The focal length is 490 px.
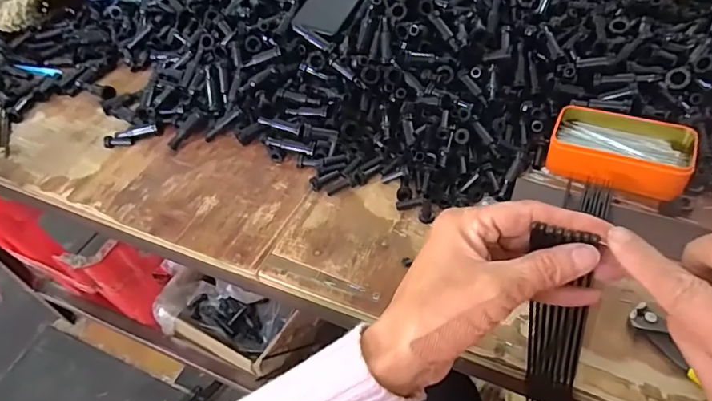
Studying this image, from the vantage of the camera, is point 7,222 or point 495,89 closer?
point 495,89

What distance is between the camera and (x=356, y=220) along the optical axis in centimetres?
56.3

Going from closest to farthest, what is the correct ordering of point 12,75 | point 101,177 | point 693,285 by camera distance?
point 693,285
point 101,177
point 12,75

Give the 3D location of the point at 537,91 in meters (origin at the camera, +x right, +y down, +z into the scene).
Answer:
(0.235, -0.142, 0.625)

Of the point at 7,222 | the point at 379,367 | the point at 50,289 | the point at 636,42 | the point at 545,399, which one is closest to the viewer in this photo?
the point at 379,367

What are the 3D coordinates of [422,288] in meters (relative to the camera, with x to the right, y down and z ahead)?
(0.035, 0.046, 0.262)

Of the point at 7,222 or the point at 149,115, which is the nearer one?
the point at 149,115

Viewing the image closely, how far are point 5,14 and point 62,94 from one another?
207 mm

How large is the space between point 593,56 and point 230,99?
1.571 ft

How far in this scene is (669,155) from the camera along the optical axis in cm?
55.2

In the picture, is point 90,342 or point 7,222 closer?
point 7,222

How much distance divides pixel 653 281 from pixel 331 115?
1.549ft

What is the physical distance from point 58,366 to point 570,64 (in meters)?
1.398

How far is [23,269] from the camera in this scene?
3.927 ft

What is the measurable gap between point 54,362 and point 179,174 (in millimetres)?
985

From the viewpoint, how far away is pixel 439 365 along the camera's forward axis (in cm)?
26.1

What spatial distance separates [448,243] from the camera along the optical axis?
27.3cm

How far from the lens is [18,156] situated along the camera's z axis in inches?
27.91

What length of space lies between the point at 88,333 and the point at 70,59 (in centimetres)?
81.2

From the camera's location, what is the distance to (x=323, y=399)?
0.867ft

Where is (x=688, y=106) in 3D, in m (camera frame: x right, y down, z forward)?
(0.376, -0.107, 0.543)

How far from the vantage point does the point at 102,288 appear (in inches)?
40.38

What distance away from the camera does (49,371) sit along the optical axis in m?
1.300
